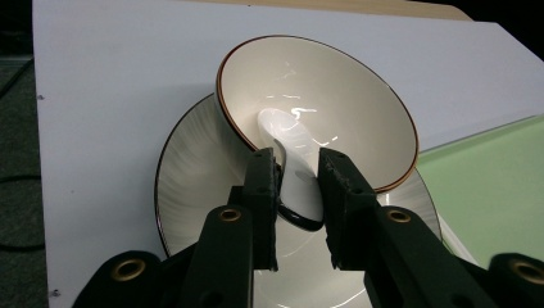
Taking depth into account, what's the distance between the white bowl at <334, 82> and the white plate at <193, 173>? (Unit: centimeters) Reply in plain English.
The vector from the white bowl at <334, 82> to the white plate at <193, 173> has a length of 11.1 cm.
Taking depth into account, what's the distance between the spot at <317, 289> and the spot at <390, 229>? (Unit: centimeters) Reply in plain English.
The vector from the spot at <317, 289> to the spot at <390, 229> has a length of 11.3 cm.
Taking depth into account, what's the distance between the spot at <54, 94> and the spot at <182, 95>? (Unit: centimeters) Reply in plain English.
The vector from the spot at <54, 94> to the spot at <182, 95> has a length of 8.3 cm.
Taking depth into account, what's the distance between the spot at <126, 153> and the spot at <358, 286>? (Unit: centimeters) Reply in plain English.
The vector from the spot at <126, 153> to the spot at <358, 286> has a length of 16.6 cm.
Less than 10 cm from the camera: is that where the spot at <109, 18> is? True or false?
false
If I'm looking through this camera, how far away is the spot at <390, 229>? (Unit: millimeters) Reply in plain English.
The distance from the camera to the spot at <390, 229> is 63 mm.
